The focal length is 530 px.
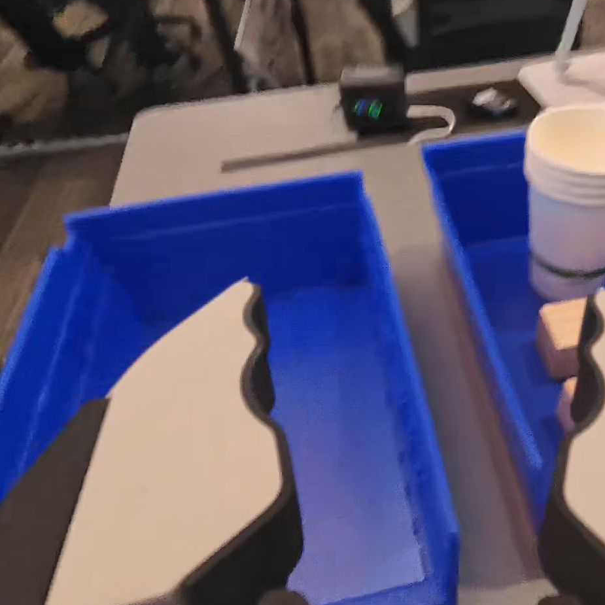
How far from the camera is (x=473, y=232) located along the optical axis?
1.497ft

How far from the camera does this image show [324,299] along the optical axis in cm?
45.4

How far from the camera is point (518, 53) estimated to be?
55.42 inches

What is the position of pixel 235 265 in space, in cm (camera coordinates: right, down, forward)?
(-4.9, -2.9, 45.2)

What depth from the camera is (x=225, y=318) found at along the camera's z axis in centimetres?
11.4

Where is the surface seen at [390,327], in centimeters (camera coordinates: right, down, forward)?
(5.4, 1.5, 31.5)

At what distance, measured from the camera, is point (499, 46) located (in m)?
1.389

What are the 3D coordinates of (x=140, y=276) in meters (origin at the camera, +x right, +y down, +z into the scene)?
(-0.120, -0.019, 0.454)

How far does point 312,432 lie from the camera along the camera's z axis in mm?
368

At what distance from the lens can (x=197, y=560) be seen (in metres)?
0.067

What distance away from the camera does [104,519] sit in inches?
2.93

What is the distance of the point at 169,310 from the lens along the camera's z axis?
47.8cm
